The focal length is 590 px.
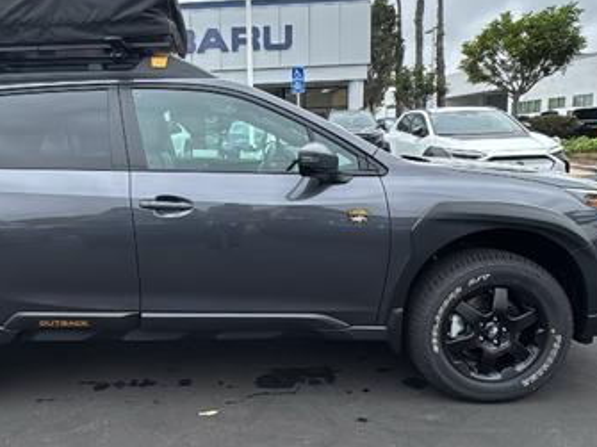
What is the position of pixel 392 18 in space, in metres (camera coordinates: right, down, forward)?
(7.89, -17.68, 52.73)

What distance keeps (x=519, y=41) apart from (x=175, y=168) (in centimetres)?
2740

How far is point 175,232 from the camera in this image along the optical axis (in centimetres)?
283

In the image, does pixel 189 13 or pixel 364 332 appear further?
pixel 189 13

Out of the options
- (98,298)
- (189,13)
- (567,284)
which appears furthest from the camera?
(189,13)

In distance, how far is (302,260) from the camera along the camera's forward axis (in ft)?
9.73

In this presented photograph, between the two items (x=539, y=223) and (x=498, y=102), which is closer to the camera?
(x=539, y=223)

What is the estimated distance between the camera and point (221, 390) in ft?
10.7

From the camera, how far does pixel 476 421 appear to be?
3.08 m

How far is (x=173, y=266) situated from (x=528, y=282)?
1.76 metres

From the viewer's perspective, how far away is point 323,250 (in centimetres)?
297

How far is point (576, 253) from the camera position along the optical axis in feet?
10.7

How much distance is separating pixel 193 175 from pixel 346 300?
1.00 metres

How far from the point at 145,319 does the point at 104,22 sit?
5.19ft

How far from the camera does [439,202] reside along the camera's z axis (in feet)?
10.1

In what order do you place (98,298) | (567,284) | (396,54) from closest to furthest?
(98,298) → (567,284) → (396,54)

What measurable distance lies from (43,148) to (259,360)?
6.00ft

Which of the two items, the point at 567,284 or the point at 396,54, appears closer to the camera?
the point at 567,284

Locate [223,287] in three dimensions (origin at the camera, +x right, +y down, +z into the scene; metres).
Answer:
(-0.38, 0.32, 2.95)

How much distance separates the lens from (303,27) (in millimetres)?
24031

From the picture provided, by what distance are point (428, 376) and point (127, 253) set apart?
1.67 metres

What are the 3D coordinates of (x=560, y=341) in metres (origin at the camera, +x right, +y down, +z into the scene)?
(1.29, 0.59, 3.26)

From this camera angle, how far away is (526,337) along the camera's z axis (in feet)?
10.9
